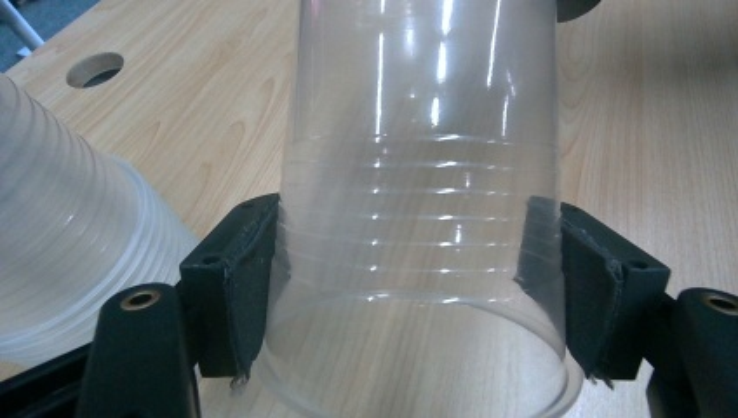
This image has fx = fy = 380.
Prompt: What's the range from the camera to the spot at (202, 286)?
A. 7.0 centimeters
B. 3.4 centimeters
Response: A. 7.0 centimeters

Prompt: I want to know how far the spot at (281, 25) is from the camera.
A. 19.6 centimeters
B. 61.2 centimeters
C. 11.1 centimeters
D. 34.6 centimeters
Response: D. 34.6 centimeters

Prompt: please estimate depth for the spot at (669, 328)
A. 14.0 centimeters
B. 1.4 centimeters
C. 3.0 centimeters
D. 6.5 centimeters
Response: D. 6.5 centimeters

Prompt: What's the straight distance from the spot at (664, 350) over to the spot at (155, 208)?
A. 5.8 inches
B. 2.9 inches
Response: A. 5.8 inches

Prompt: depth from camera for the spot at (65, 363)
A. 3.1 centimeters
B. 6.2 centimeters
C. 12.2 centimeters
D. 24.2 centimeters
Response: B. 6.2 centimeters

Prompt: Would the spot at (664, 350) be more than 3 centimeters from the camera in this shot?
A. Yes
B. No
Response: A. Yes

